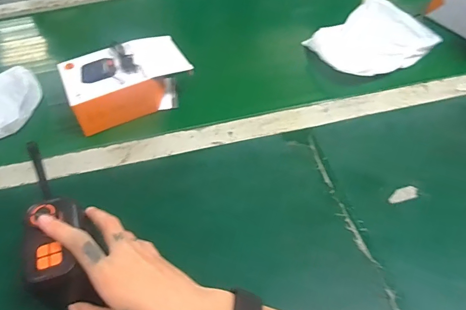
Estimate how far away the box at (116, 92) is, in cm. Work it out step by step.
Edge pixels: (70, 107), (193, 66)
Actual size ≈ 18.9 cm
Size in the image = √((193 − 70)² + (107 − 66)²) = 130 px
Focal length ≈ 370 px
Distance from the camera = focal length × actual size ÷ size in the image = 370 × 18.9 ÷ 130 = 53.8 cm
